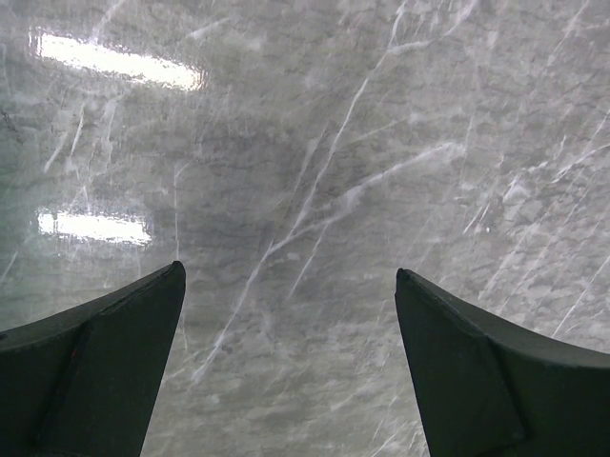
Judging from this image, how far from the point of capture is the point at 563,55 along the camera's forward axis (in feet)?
0.871

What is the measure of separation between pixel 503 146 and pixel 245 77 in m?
0.192

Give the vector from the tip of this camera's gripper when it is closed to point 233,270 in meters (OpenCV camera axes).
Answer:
(-0.039, 0.008, 0.093)

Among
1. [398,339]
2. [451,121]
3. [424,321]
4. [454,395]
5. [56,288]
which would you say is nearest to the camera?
[454,395]

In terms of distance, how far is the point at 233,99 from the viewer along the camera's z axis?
0.213 meters

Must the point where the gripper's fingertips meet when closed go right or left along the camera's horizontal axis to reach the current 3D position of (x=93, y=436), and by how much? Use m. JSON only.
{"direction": "left", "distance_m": 0.044}

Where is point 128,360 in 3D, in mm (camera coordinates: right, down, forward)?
(-49, 36, 103)

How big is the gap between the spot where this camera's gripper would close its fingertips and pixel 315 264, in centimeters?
10.9

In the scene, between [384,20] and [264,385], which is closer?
[384,20]

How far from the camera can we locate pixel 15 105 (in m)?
0.185

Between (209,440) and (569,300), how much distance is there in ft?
1.098

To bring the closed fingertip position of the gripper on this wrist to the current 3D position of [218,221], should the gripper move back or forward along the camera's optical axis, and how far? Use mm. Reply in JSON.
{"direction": "forward", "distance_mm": 81}

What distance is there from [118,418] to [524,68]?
30.8 cm

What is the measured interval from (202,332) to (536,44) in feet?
0.994

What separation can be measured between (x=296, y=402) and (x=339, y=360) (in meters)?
0.046

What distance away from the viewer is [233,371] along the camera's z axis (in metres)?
0.263

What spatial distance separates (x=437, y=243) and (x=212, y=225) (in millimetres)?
166

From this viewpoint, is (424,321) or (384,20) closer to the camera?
(424,321)

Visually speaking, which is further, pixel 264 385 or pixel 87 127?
pixel 264 385

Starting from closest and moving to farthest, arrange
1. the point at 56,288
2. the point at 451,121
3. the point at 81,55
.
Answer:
1. the point at 81,55
2. the point at 56,288
3. the point at 451,121

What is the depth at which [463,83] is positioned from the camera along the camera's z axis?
0.250m

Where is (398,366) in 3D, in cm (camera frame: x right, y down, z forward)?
(7.8, 11.1, 30.4)

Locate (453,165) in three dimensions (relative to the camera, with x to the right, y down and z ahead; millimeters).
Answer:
(107, -47, 265)

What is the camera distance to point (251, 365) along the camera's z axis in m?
0.266

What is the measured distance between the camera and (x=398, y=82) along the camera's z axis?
0.237 m

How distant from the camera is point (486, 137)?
26.7 centimetres

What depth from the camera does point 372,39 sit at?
225 millimetres
